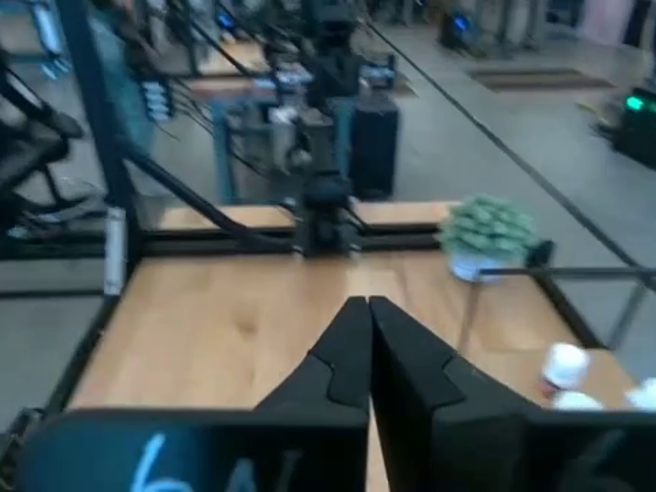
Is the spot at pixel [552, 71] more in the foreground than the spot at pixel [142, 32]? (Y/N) N
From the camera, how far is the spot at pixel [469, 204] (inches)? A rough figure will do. 29 in
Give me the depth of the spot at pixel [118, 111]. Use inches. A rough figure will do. 27 in
